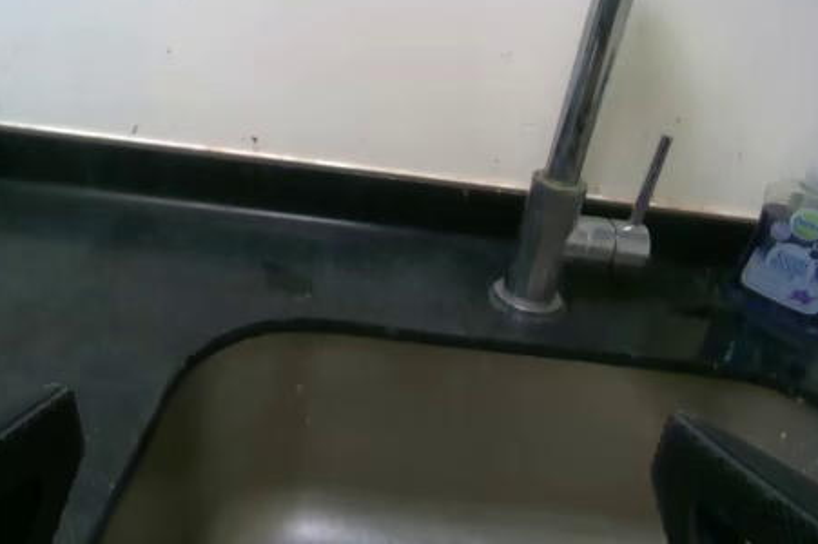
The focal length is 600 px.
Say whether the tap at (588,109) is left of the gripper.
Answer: No.
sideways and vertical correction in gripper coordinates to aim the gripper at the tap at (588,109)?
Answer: Right by 5.3 inches / down by 1.6 inches.
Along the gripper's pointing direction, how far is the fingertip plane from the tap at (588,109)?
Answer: Approximately 11.5 inches.
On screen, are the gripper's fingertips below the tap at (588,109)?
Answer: Yes.
